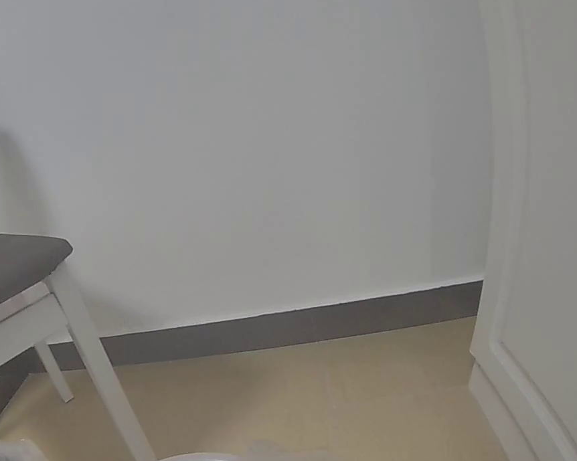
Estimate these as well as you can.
Question: How much distance separates the camera from the spot at 420,348?
Answer: It's about 73.6 centimetres away.

Question: Which is farther from the spot the photo was taken from, the spot at 243,346 or the spot at 93,417?
Answer: Probably the spot at 243,346.

Question: Depth to the spot at 137,13, please.
Answer: Maybe 54.3 centimetres.

Question: Is the spot at 208,240 nearer than 50 centimetres to the camera or not? Answer yes or no.
Answer: No

